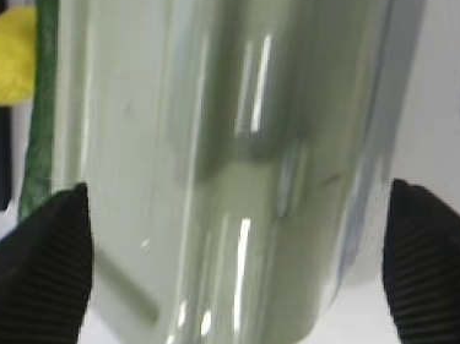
the dark green cucumber distance along gripper axis: 0.12 metres
lateral correction for the dark green cucumber: left
